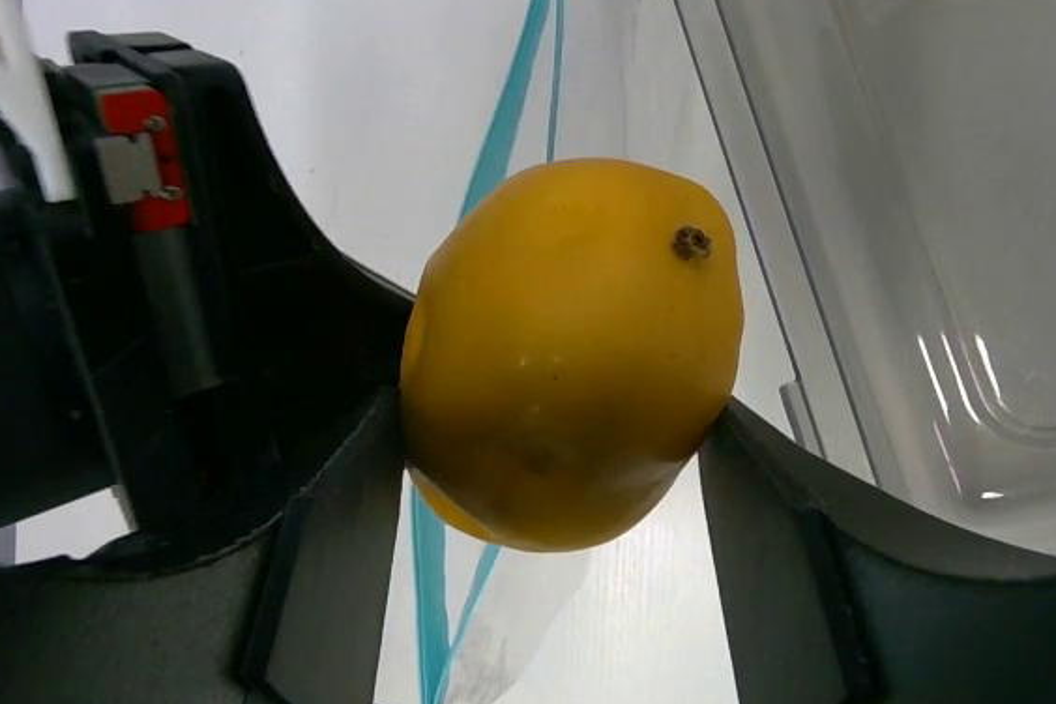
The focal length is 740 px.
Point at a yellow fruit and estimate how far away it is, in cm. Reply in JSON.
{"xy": [568, 366], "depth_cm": 10.9}
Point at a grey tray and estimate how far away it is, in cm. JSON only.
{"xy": [948, 85], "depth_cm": 32.7}
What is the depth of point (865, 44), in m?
0.341
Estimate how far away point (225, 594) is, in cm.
6.8
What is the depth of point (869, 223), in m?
0.342
